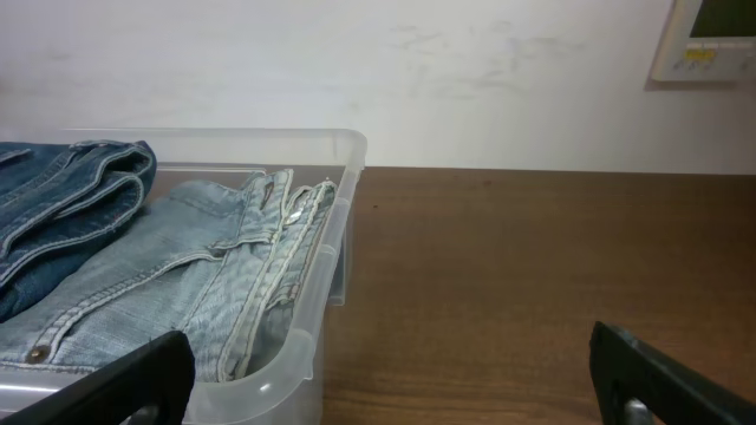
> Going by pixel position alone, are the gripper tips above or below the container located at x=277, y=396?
In the photo, the gripper tips are above the container located at x=277, y=396.
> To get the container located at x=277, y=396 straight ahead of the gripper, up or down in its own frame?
You'd move down.
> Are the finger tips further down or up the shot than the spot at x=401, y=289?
In the shot, the finger tips appear further down.
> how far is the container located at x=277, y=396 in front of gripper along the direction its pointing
That'd be 17 mm.
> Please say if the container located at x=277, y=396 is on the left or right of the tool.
Going by the photo, left.
